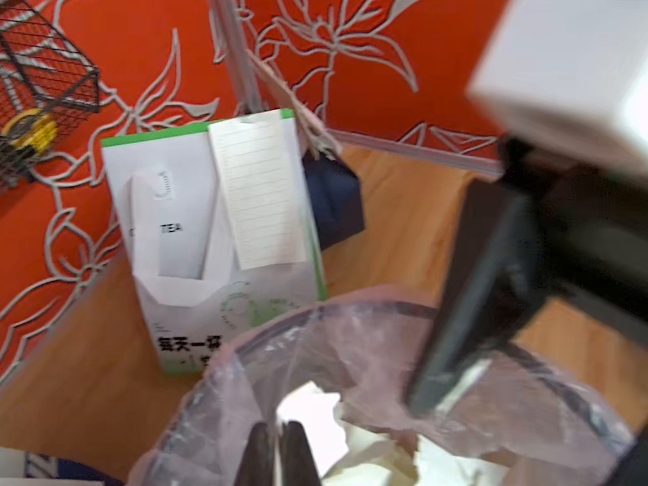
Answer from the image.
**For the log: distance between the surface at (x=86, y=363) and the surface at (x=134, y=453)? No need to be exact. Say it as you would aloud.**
fifteen centimetres

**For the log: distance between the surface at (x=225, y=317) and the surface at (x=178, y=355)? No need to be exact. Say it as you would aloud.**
eight centimetres

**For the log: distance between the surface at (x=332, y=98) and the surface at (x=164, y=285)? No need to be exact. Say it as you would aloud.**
fifty-four centimetres

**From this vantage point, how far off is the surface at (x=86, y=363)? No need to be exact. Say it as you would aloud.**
fifty-seven centimetres

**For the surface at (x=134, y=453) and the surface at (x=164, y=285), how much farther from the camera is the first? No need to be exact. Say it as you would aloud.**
nine centimetres

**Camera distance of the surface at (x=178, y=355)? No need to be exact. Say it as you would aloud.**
forty-nine centimetres

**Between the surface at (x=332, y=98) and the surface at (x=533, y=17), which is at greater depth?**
the surface at (x=332, y=98)

